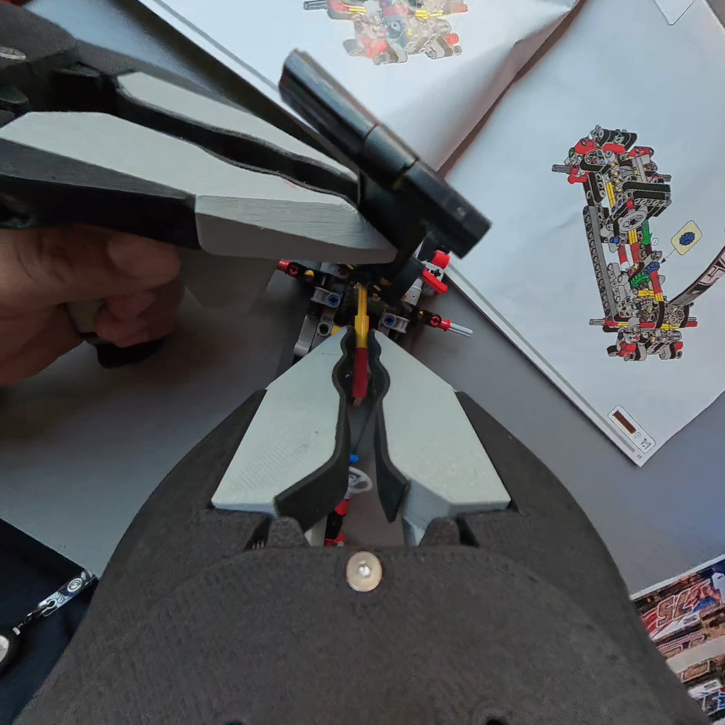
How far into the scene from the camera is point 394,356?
0.11 metres

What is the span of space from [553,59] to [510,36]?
35 mm

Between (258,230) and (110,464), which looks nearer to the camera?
(258,230)

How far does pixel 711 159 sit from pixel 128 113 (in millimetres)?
297

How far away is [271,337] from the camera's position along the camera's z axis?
0.19 meters

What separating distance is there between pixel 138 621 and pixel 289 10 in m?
0.24

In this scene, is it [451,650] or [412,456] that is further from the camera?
[412,456]

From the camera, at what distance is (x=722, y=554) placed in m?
0.24

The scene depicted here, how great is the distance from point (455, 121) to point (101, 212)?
16.7cm

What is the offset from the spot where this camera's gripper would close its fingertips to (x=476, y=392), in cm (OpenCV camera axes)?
(7.6, 3.4, 4.9)

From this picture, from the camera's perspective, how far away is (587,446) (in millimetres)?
215

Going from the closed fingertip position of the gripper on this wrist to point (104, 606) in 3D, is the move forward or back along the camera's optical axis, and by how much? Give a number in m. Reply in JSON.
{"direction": "back", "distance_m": 0.104}

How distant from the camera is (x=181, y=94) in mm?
103

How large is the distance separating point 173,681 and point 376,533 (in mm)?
188

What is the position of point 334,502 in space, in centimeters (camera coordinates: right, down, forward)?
(-0.7, 3.6, 7.7)

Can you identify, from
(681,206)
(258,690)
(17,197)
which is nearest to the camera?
(258,690)

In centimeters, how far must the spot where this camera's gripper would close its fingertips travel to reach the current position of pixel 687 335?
22.4

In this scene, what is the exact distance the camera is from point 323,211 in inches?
3.55

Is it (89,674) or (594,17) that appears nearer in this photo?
(89,674)

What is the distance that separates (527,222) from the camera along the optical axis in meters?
0.18

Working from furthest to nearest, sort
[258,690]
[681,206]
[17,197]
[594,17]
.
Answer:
[681,206]
[594,17]
[17,197]
[258,690]

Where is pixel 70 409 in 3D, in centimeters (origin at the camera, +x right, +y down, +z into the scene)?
(-17.7, 2.8, 18.4)

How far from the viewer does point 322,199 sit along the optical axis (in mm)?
90

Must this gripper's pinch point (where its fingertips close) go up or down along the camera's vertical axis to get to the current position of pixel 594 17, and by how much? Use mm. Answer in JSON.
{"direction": "up", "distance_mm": 173}

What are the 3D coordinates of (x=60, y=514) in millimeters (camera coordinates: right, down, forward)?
(-187, 94, 188)

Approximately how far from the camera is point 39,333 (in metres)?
0.12

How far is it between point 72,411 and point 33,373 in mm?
69
